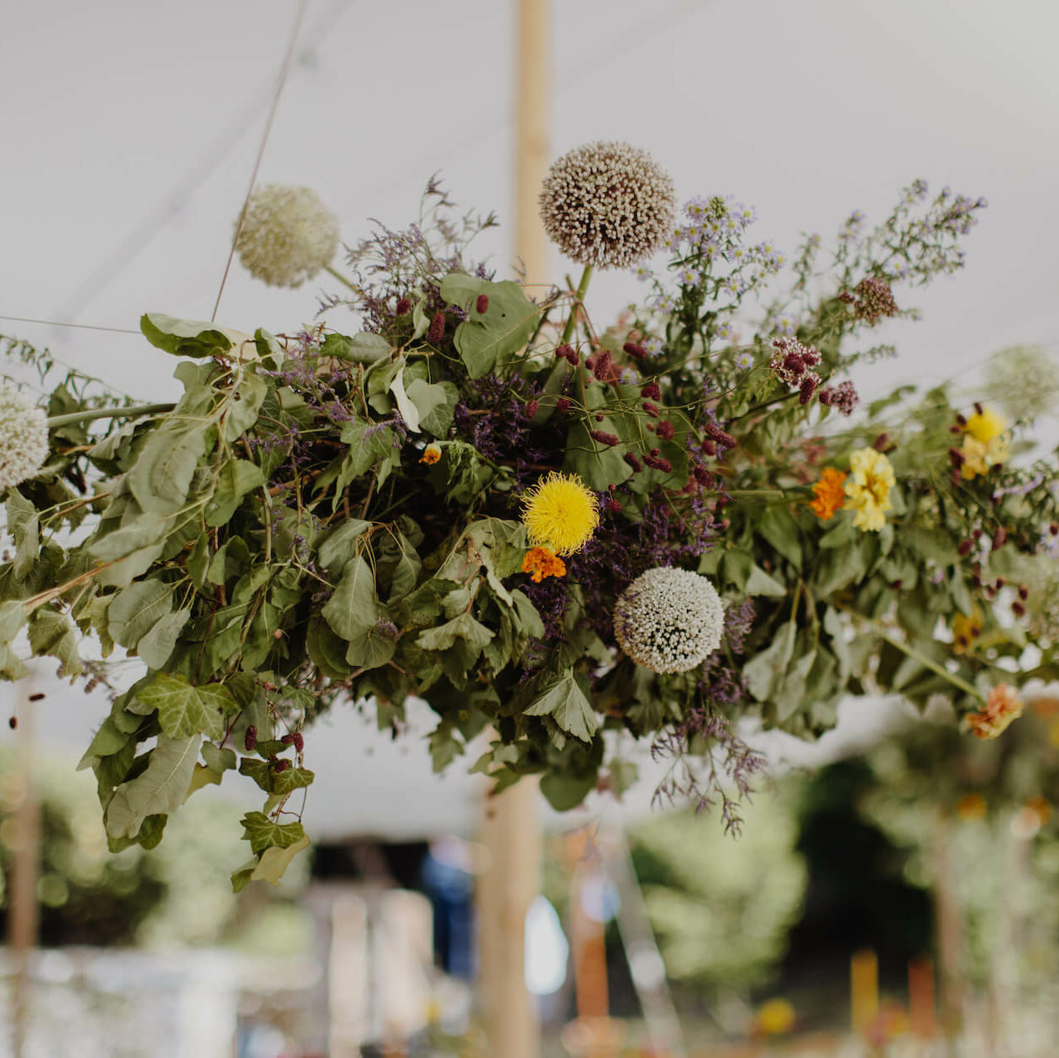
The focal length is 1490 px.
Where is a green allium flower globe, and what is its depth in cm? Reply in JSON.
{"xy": [608, 205], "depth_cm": 92.9}
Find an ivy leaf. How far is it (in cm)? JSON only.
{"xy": [490, 323], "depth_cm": 90.9}
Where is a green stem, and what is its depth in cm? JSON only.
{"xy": [107, 414], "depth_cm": 93.6}
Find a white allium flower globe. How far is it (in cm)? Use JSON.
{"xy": [669, 620], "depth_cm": 94.0}
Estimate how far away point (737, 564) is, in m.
1.031
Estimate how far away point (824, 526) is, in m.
1.087
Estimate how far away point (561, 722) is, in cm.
89.6
